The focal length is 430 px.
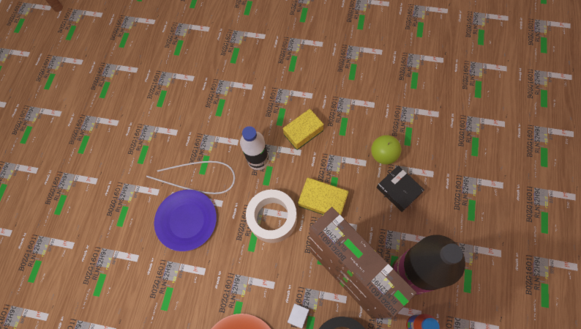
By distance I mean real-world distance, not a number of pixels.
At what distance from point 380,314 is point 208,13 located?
0.925m

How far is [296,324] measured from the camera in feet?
2.931

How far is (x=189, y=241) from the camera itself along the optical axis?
988 millimetres

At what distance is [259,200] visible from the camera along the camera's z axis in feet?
3.194

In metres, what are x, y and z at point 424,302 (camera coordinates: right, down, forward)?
(0.291, 0.300, 0.924)

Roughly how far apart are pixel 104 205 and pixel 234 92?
16.89 inches

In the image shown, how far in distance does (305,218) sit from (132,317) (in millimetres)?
443

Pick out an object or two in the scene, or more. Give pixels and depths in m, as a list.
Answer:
- block (298,316): 0.899 m
- bottle (254,148): 0.937 m

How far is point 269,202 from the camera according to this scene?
39.87 inches

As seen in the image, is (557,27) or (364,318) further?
(557,27)

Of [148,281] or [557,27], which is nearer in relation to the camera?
[148,281]

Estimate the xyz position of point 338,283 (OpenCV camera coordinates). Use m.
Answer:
(0.106, 0.263, 0.948)

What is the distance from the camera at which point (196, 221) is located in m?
1.009

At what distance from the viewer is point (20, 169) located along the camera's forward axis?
42.72 inches

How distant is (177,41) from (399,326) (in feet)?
3.035

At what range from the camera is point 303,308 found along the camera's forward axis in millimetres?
904

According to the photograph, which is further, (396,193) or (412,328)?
(396,193)

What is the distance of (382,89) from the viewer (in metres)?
1.110
